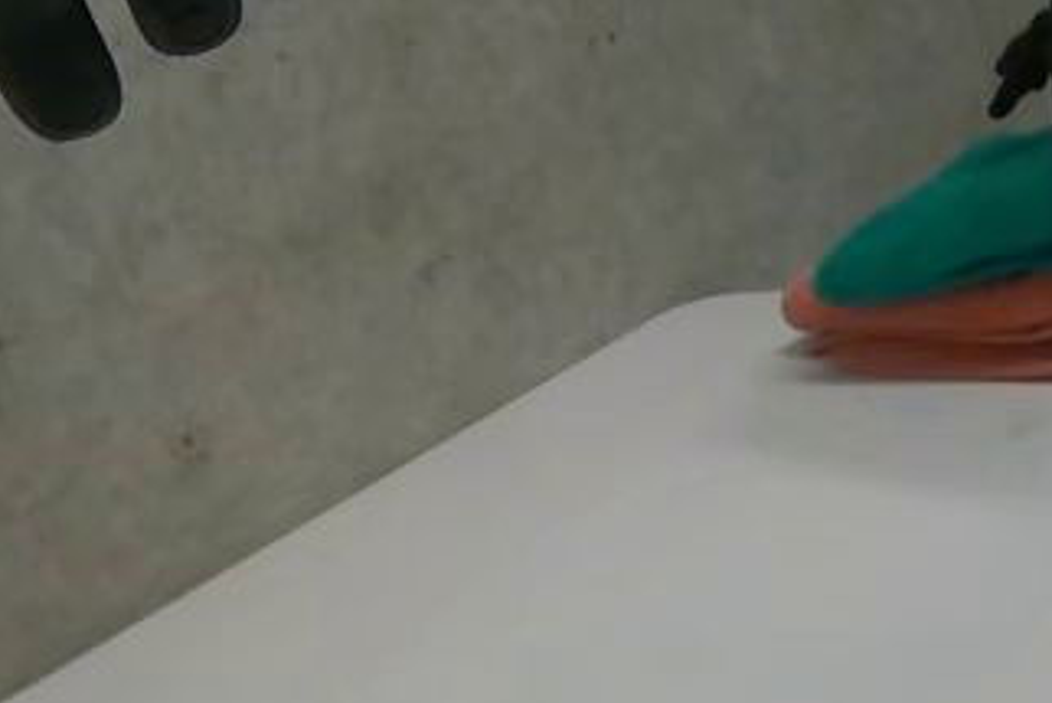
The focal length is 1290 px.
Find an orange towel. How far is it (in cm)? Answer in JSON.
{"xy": [1037, 328], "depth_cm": 62.4}
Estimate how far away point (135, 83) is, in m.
0.696
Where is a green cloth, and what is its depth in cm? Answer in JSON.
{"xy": [1001, 214], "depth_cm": 63.6}
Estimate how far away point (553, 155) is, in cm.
91.9
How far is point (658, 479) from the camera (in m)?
0.672
